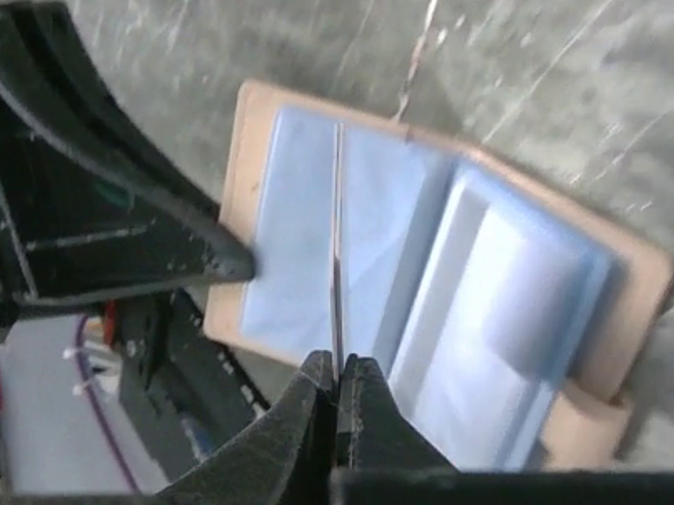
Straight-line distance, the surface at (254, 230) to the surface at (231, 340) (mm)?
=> 53 millimeters
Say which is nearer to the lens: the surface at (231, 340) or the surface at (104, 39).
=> the surface at (231, 340)
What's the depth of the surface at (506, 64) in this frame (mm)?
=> 223 millimeters
